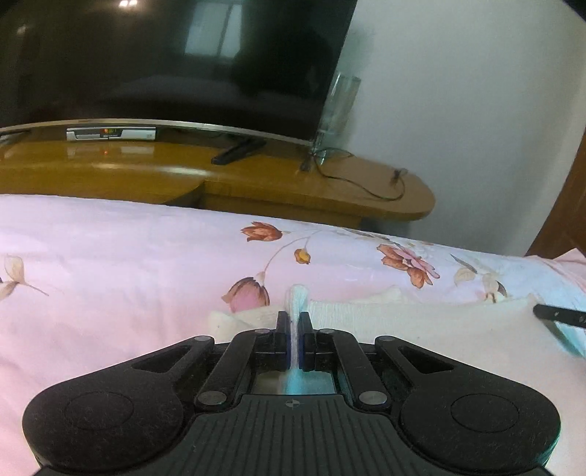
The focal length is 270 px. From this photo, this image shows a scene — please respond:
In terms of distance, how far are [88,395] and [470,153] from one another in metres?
1.325

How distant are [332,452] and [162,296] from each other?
138mm

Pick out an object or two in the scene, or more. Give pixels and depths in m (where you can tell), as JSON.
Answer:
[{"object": "white wall", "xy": [458, 110], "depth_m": 0.851}, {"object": "set-top box", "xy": [110, 133], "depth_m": 0.538}, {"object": "glass vase", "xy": [337, 106]}, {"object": "wooden TV bench", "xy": [256, 176], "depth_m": 0.551}, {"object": "cable", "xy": [364, 188]}, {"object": "pink floral bedsheet", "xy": [110, 264], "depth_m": 0.156}]

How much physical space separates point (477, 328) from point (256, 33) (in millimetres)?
658

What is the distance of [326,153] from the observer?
0.819 metres

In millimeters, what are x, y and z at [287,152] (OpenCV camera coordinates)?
(-15, -275, 720)

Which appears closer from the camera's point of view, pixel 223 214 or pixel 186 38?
pixel 223 214

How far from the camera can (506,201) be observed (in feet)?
3.775

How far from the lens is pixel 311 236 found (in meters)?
0.248

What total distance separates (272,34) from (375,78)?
0.456 metres

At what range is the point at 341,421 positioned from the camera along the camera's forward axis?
0.053 m

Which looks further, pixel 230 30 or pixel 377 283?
pixel 230 30

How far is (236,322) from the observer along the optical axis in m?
0.150

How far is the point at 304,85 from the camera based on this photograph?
552 mm

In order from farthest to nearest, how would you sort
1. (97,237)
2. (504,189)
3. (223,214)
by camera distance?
(504,189), (223,214), (97,237)

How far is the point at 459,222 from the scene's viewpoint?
1175mm

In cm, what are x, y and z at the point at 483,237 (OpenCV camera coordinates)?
(106.3, -8.7, 126.3)

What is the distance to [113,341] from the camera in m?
0.115
